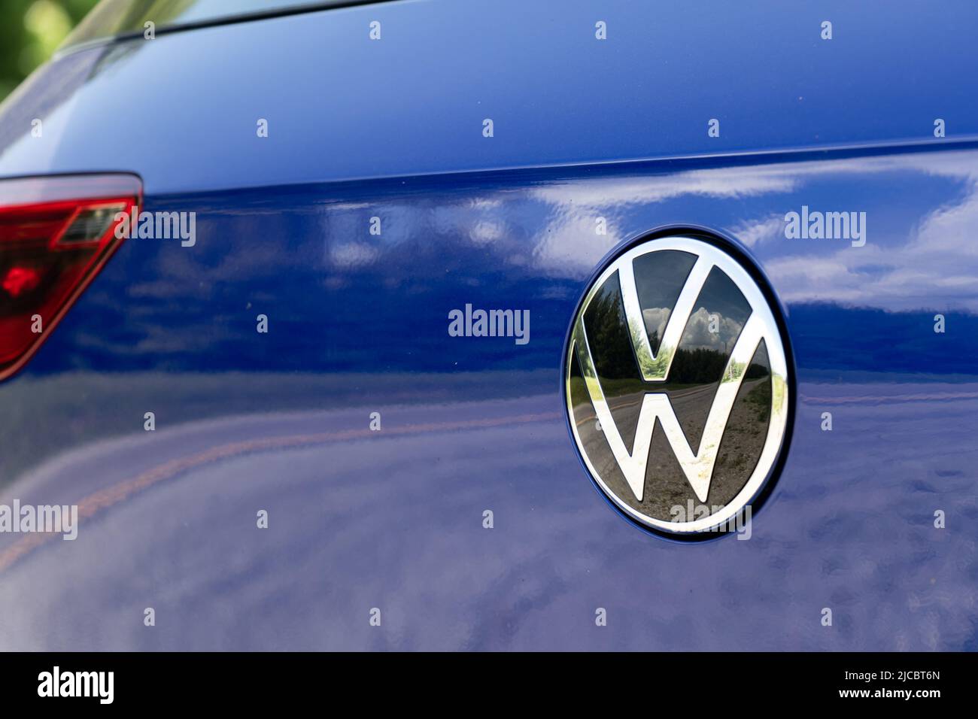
| the circular emblem badge at <678, 386> real width (metres) | 0.113 |
| the circular emblem badge at <678, 386> depth (from camera) (metres) | 0.484 |
